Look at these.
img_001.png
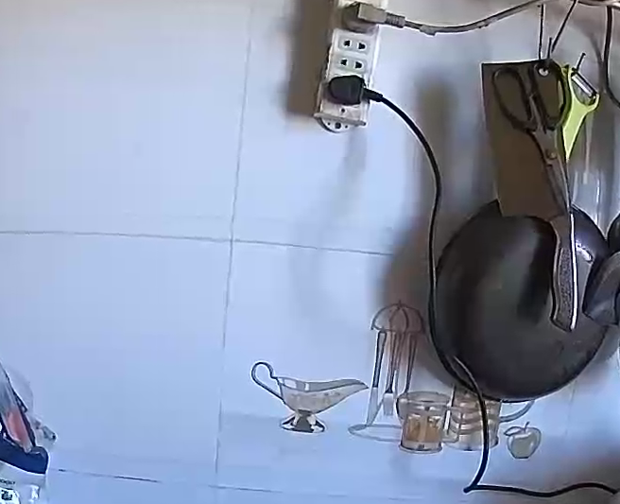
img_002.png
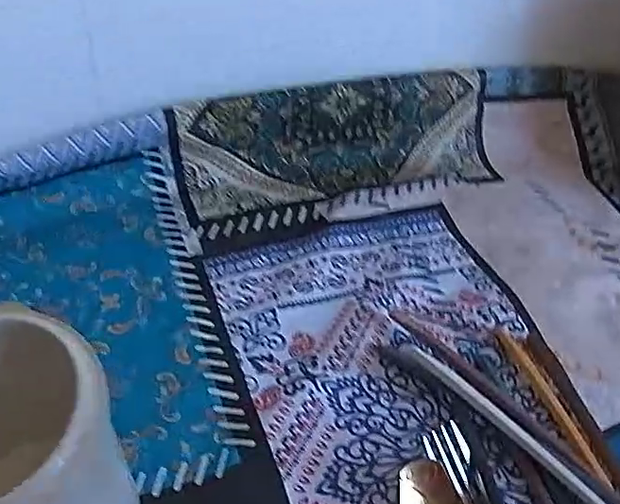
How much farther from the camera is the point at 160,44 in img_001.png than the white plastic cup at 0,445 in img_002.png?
44.6 cm
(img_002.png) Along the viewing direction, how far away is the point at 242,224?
about 37.9 cm
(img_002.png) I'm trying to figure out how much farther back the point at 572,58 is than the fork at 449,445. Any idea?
about 19.8 cm
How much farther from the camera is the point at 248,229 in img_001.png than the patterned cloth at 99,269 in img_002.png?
30.3 cm
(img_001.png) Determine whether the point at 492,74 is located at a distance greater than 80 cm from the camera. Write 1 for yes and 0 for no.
0
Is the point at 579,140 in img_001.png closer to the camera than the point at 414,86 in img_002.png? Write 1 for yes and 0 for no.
0
